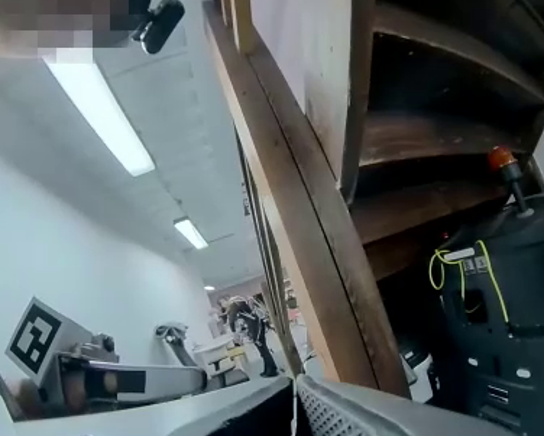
Report the depth difference of the spot at pixel (238, 370) with respect to the spot at pixel (311, 63). Tell me briefly. Just about 1466 millimeters.
Tell me the distance between the camera and the spot at pixel (488, 326). Tell me briefly. Roughly 495 millimeters.
Please verify whether the lens is less than 800 millimeters from the spot at pixel (311, 165). True or false? true
From where the camera stands, is the spot at pixel (278, 106) or the spot at pixel (178, 213) closer? Answer in a sentence. The spot at pixel (278, 106) is closer to the camera.
Find the depth of the spot at pixel (156, 100). Answer in a sentence. The camera is 1527 millimeters from the spot at pixel (156, 100).
